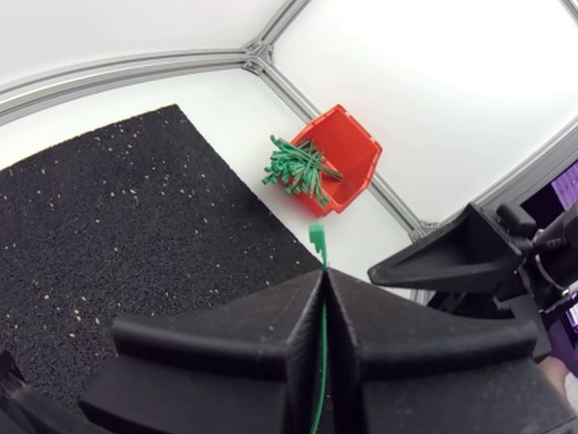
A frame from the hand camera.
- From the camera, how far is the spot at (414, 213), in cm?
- The spot at (414, 213) sits about 77.6 cm away.
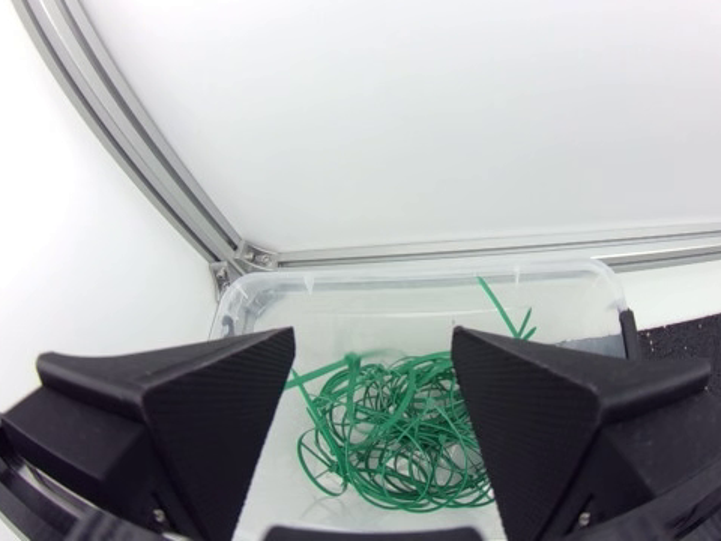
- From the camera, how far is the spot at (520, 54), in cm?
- The spot at (520, 54) sits about 18.9 cm away.
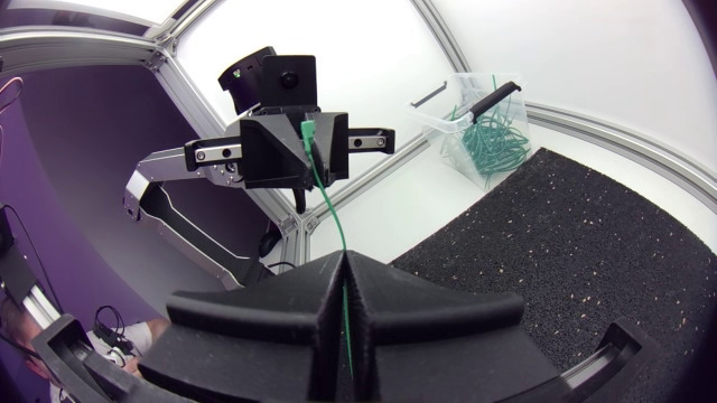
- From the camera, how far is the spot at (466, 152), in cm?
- The spot at (466, 152) sits about 40.2 cm away.
